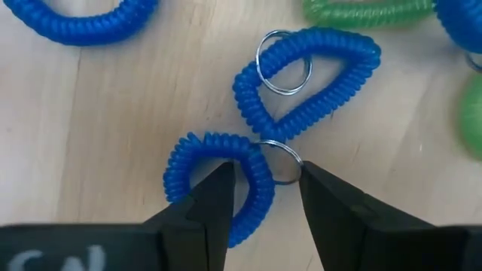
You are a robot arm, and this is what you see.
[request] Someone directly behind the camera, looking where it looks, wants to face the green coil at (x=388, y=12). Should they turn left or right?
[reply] right
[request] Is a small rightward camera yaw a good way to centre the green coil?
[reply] yes
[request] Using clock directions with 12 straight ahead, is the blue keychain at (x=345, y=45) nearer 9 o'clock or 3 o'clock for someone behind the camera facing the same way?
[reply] 3 o'clock
